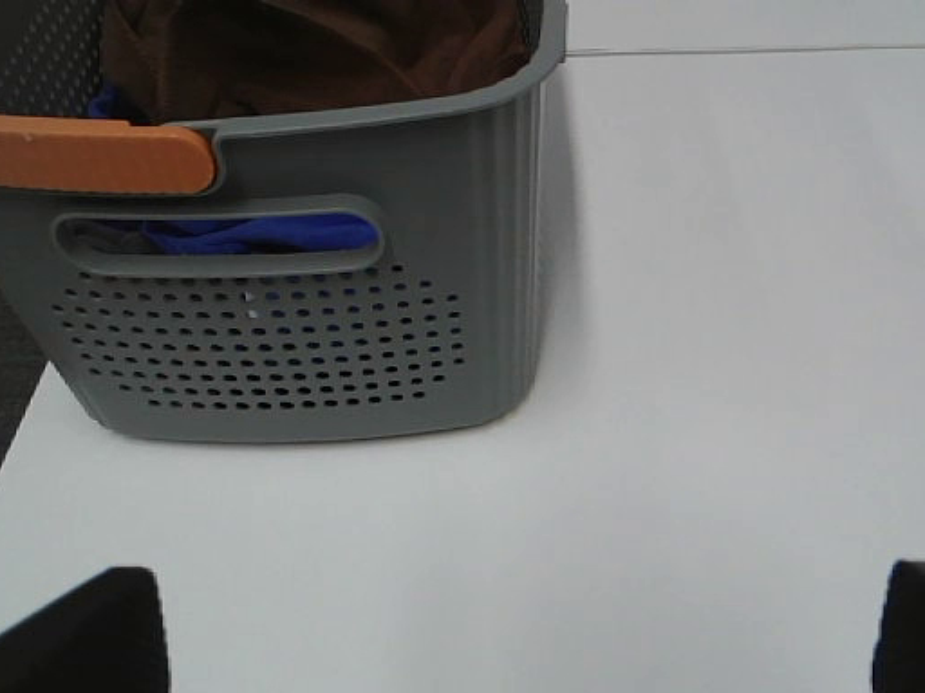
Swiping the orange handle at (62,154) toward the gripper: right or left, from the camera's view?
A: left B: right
B: right
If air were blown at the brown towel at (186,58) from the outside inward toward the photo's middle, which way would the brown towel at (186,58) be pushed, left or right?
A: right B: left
A: right
